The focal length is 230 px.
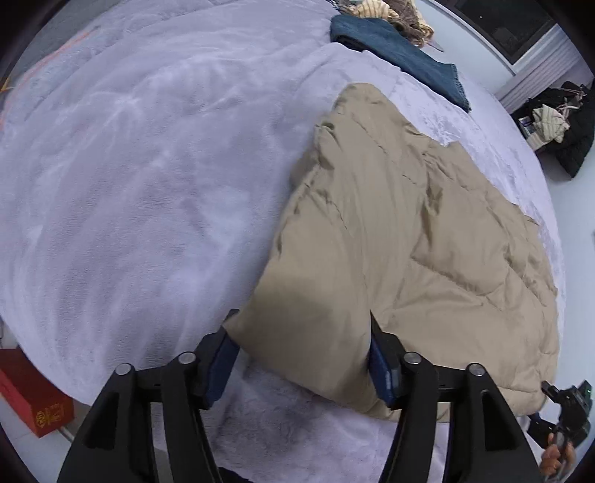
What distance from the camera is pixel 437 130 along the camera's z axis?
0.991ft

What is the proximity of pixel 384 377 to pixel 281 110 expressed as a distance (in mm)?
234

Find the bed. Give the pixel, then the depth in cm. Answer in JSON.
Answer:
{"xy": [149, 186], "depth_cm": 14.2}

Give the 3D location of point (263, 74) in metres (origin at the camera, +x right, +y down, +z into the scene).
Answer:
(-0.044, -0.218, 0.215)

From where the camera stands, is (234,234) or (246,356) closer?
(246,356)

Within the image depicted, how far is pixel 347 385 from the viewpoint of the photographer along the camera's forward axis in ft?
0.31

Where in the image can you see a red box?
(34, 401)

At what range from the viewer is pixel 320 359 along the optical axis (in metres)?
0.09

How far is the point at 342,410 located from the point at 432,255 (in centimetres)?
14.5

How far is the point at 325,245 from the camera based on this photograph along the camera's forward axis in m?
0.10

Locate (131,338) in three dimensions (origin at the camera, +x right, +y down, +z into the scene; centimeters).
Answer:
(-10.9, 5.5, 11.2)

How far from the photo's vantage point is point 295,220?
10.0 cm

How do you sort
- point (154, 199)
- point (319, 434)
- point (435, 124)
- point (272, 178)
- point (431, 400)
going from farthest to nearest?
point (435, 124)
point (272, 178)
point (154, 199)
point (319, 434)
point (431, 400)

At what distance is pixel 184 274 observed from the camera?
0.450 feet

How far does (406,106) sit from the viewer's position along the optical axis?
0.30m

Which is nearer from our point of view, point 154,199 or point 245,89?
point 154,199

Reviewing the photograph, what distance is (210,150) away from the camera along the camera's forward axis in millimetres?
169

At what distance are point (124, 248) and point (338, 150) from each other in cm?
16.0

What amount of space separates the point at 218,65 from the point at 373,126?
200 millimetres

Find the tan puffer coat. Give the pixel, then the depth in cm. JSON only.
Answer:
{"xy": [409, 238], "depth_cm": 16.4}
